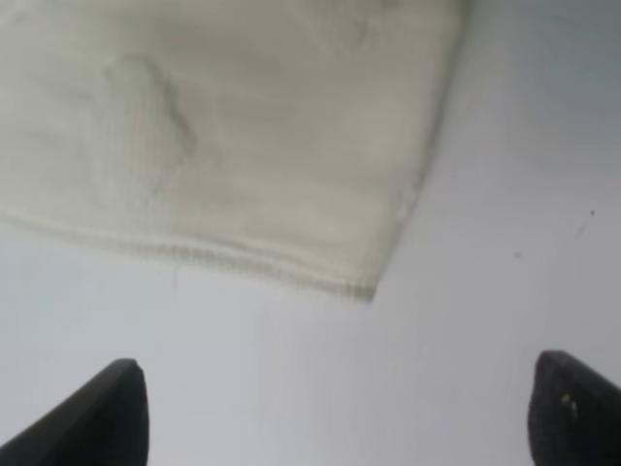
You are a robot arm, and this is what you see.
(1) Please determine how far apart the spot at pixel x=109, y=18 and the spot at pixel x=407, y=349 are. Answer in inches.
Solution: About 4.9 inches, straight-line.
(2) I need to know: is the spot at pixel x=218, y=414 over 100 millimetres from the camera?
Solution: Yes
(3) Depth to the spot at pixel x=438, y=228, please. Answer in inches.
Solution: About 6.6 inches.
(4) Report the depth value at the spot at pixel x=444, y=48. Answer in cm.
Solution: Around 15.2 centimetres.
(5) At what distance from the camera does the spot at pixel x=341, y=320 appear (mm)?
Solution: 181 millimetres from the camera.
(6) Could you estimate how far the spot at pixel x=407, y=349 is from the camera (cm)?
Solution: Looks like 18.3 centimetres.
